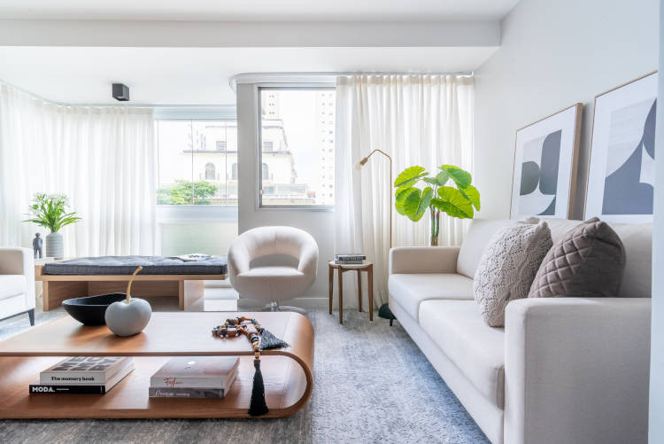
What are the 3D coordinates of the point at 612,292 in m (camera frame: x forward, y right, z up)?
(1.36, 0.98, -0.25)

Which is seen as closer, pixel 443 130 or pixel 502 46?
pixel 502 46

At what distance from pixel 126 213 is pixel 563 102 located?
15.9 feet

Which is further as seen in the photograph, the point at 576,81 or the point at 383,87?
the point at 383,87

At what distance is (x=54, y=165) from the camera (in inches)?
193

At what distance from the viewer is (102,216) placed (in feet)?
16.3

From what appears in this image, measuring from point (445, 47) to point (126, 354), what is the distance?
3304 millimetres

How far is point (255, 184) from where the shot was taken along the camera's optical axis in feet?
13.5

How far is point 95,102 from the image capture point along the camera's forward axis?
4.92m

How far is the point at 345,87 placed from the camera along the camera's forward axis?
400 cm

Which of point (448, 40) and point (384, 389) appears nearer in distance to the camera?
point (384, 389)

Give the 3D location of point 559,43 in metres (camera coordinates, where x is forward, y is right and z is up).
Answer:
(2.50, 1.46, 1.14)

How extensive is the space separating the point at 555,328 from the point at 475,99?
3.27 m

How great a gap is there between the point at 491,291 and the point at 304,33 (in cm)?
275

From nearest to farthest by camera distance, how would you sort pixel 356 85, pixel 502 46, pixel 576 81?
pixel 576 81 → pixel 502 46 → pixel 356 85

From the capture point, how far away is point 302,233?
12.6ft

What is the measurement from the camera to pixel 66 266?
3.76 meters

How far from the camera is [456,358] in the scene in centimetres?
159

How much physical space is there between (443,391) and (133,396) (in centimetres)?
151

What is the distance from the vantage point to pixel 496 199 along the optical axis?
11.3 feet

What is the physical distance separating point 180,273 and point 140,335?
2.02m

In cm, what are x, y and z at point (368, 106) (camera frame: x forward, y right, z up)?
(398, 37, 117)

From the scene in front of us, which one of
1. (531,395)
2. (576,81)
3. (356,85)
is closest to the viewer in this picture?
(531,395)
